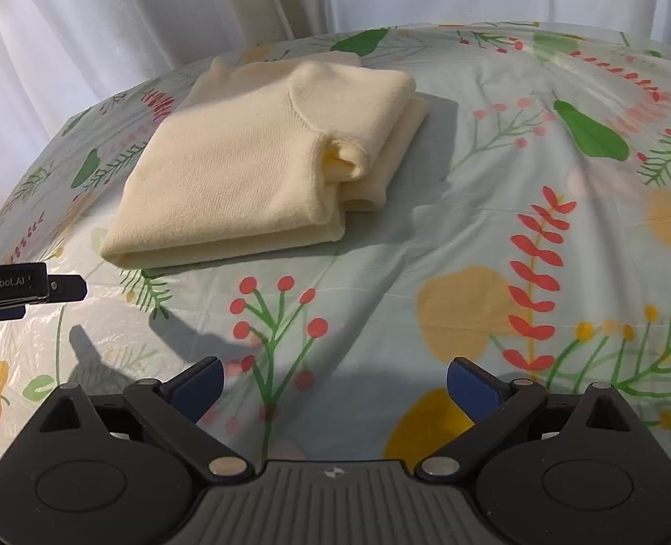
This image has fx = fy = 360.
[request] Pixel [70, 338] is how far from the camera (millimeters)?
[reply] 242 millimeters
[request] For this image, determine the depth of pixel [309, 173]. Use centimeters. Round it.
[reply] 19 centimeters
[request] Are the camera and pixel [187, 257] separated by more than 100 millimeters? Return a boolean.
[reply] true
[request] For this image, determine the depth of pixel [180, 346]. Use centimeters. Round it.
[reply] 21 centimeters
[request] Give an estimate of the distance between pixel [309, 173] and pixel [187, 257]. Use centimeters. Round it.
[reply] 11 centimeters
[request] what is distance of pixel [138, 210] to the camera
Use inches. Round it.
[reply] 9 inches
